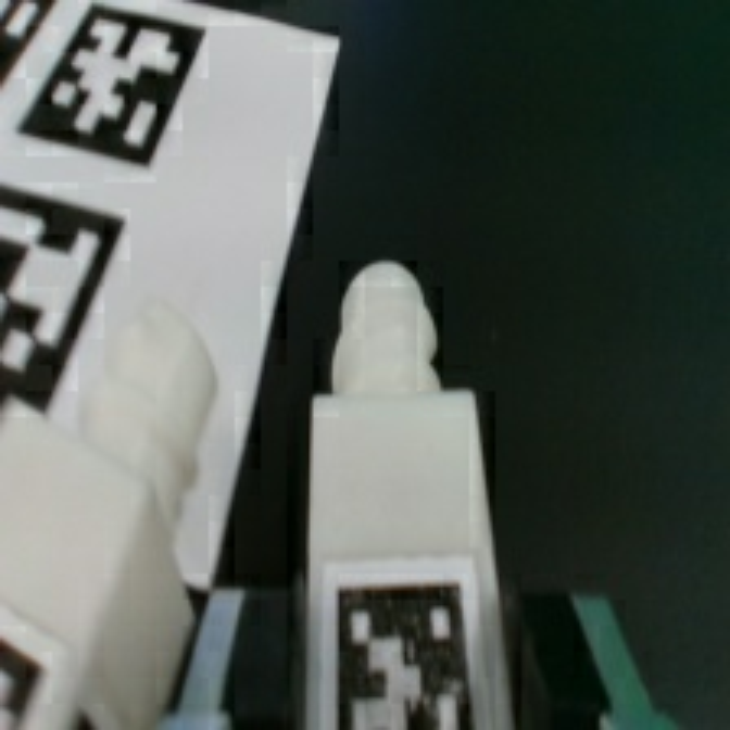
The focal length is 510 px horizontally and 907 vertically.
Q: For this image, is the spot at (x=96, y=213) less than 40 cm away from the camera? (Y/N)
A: Y
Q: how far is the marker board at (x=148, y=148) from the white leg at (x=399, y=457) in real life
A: around 12 cm
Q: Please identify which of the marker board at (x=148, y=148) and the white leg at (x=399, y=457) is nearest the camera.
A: the white leg
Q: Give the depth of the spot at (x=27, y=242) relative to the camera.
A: around 15 cm
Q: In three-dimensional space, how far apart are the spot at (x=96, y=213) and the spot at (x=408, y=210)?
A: around 9 cm
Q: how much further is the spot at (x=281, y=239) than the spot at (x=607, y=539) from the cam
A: around 3 cm
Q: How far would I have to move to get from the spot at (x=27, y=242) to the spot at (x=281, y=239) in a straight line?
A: around 7 cm
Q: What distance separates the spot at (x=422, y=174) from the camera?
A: around 17 cm
